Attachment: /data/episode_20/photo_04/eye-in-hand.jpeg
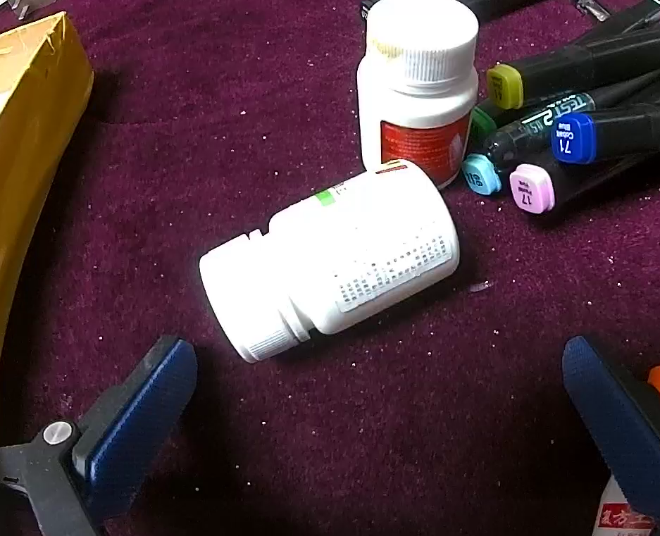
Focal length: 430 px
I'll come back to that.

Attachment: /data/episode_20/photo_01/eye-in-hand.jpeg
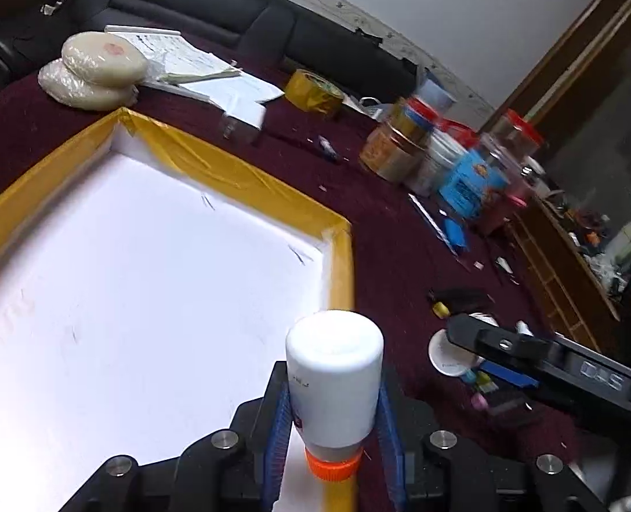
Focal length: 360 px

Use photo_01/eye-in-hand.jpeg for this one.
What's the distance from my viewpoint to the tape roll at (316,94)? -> About 57.7 centimeters.
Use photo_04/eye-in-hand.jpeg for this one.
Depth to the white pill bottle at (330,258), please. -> I'd say 9.5 centimeters.
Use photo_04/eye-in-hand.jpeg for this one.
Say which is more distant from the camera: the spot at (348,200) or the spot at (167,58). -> The spot at (167,58), by depth.
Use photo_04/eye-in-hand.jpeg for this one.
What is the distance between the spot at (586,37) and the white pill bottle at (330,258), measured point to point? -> That's roughly 14.4 centimeters.
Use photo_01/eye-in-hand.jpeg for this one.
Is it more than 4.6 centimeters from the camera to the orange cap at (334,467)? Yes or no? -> Yes
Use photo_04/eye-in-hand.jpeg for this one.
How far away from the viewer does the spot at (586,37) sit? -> It's 13.7 centimeters away.
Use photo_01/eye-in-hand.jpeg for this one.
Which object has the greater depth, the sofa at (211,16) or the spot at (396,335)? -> I think the sofa at (211,16).
